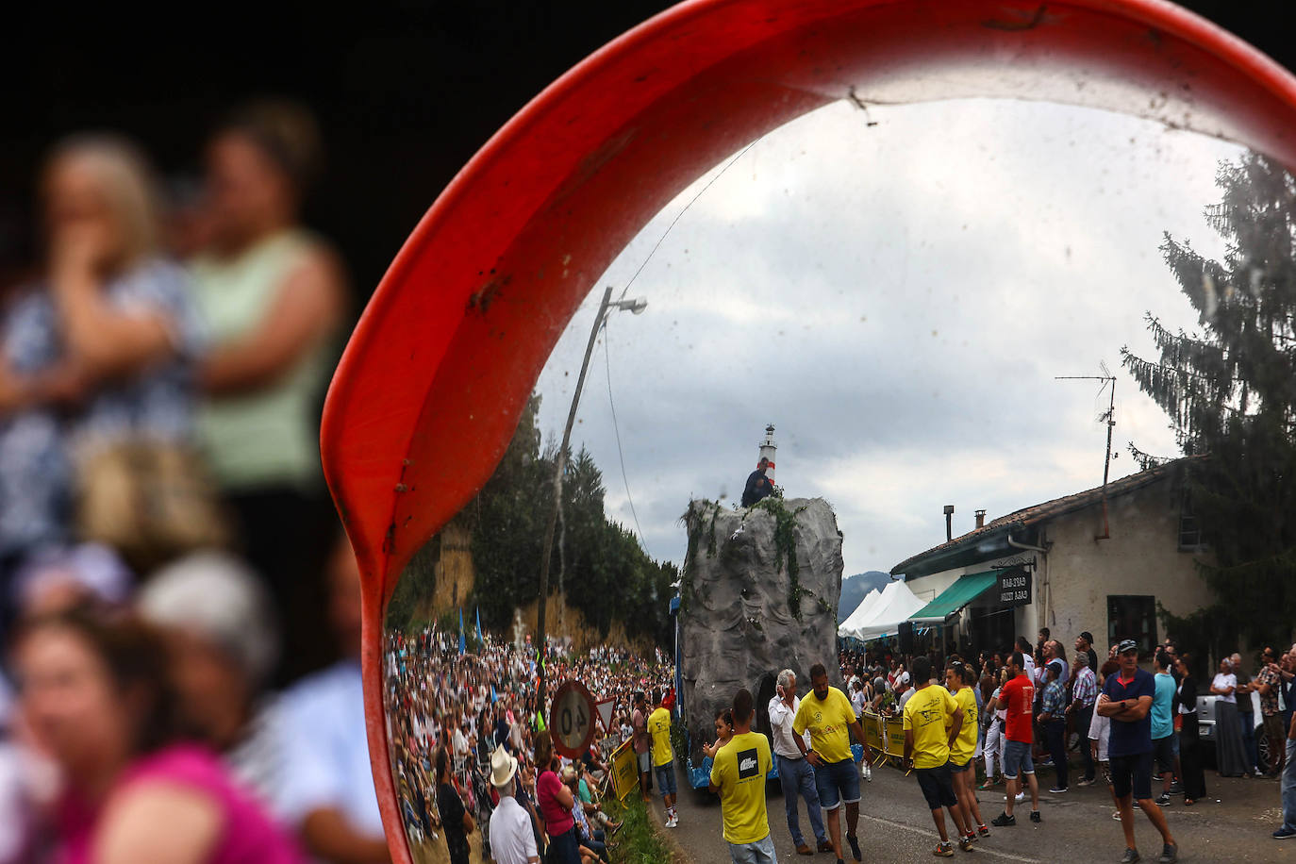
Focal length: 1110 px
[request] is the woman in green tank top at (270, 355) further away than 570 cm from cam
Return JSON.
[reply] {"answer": false}
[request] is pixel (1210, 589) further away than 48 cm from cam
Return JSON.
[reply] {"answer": true}
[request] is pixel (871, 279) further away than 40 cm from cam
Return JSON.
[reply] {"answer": true}
